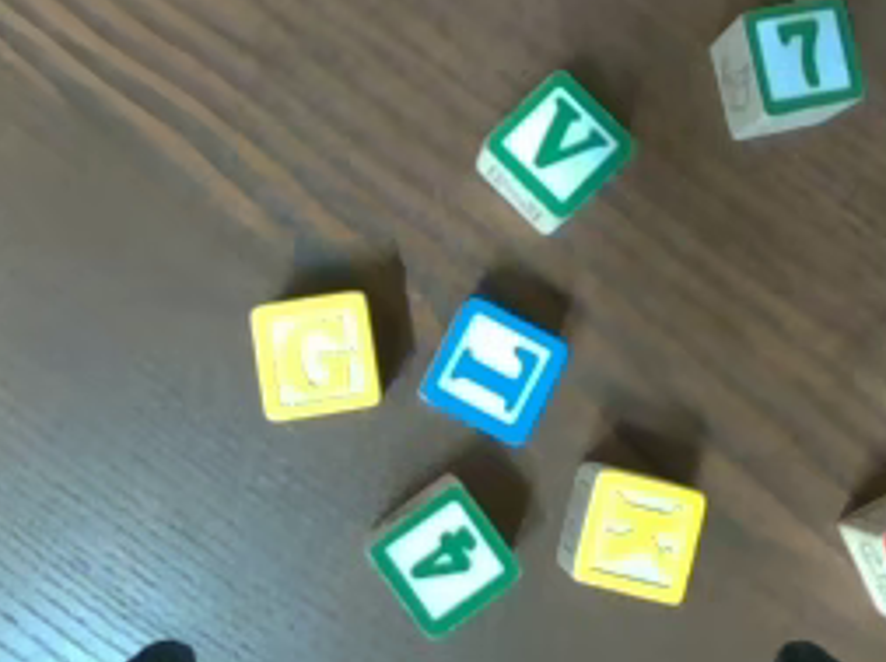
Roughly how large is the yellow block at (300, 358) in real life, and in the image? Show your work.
Actual size ≈ 3.0 cm
Endpoints: (256, 365), (374, 347)
Size in pixels = √((374 - 256)² + (365 - 347)²) = 119 px
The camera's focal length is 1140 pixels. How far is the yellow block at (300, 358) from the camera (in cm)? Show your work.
Distance = focal length · actual size / size in pixels = 1140 · 3.0 / 119 = 28.7 cm
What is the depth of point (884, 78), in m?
0.342
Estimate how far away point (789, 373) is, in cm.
33.4
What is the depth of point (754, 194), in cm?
33.7
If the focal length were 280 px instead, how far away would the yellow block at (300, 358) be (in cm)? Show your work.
Distance = focal length · actual size / size in pixels = 280 · 3.0 / 119 = 7.1 cm
